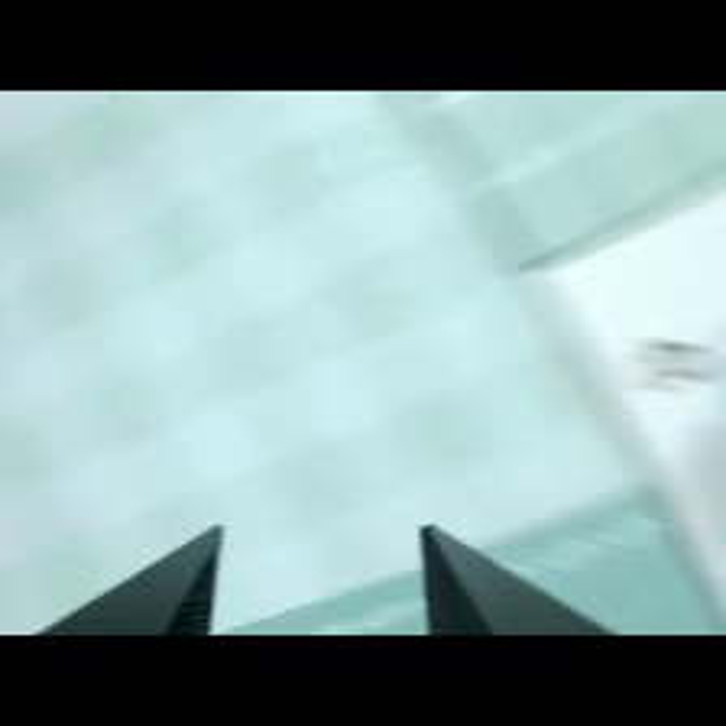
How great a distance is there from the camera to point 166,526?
0.435m

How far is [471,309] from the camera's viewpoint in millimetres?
416

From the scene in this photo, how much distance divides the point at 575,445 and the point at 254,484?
180 millimetres

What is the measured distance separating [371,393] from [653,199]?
185 millimetres

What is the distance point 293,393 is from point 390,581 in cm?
12.0

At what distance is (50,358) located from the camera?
45.0 centimetres

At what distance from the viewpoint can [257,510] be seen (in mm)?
428

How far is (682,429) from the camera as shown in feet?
1.313

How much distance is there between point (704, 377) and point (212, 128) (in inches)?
12.25

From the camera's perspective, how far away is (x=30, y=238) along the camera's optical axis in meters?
0.456

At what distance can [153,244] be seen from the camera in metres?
0.444

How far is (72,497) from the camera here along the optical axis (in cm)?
44.5

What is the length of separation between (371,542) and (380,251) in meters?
0.166

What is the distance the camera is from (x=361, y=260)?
0.426 meters

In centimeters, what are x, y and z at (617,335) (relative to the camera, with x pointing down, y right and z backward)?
(-3.7, 16.5, -40.6)

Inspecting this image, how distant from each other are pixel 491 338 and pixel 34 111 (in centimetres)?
31.0

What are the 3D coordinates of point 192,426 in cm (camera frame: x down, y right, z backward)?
(1.3, -7.2, -43.6)

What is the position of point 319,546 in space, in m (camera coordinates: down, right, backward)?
(0.081, 0.002, -0.422)
